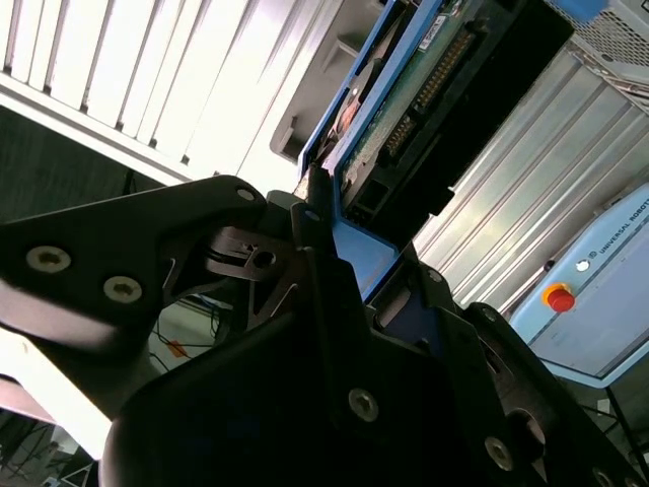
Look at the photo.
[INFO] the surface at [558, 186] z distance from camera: 48.1 cm
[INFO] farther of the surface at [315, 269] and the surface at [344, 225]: The surface at [344, 225]
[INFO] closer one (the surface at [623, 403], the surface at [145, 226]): The surface at [145, 226]
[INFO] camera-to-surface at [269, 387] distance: 6.8 cm
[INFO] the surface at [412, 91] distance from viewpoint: 12.2 cm
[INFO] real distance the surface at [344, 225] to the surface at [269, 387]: 6.9 cm
